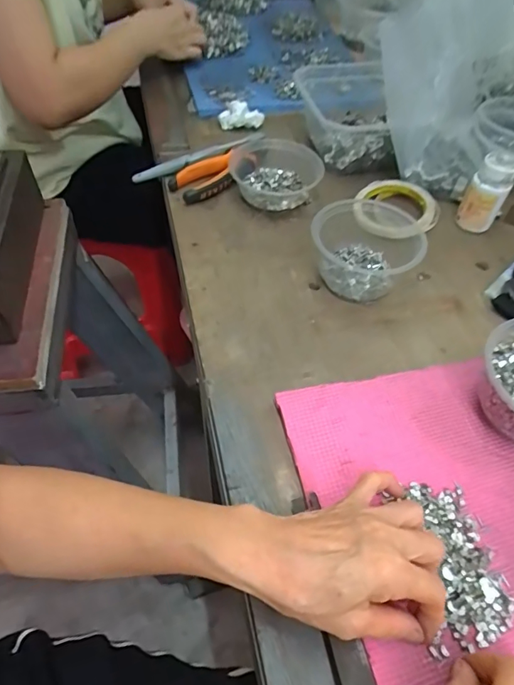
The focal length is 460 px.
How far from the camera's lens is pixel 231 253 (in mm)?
535

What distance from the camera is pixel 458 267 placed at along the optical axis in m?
0.54

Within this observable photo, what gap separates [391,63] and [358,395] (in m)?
0.39

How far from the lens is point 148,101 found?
812mm

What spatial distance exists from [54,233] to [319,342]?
371 mm

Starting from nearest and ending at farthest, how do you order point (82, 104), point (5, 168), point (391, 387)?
point (391, 387) < point (5, 168) < point (82, 104)

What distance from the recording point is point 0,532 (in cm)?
28.8

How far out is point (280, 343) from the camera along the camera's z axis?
45.9 cm

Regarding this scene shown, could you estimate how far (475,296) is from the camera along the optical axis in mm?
510

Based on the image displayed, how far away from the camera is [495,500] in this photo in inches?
14.05

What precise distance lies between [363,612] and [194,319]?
30.2 cm

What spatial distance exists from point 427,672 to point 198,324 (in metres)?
0.34

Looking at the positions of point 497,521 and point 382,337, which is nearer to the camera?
point 497,521

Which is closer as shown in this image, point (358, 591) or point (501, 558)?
point (358, 591)

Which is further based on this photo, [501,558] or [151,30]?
[151,30]

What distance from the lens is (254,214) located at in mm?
582

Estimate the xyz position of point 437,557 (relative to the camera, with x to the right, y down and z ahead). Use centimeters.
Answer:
(11.7, 13.9, 28.9)

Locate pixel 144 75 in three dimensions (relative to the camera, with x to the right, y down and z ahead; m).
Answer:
(-0.193, -0.455, 0.811)

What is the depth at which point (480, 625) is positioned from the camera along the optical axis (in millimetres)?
299

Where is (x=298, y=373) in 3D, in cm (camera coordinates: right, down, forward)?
(4.0, 3.0, 43.5)

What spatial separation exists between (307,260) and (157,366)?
50.2 cm

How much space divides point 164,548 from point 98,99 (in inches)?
26.32

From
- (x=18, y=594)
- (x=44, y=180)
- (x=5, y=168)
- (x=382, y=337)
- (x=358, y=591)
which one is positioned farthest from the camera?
(x=18, y=594)
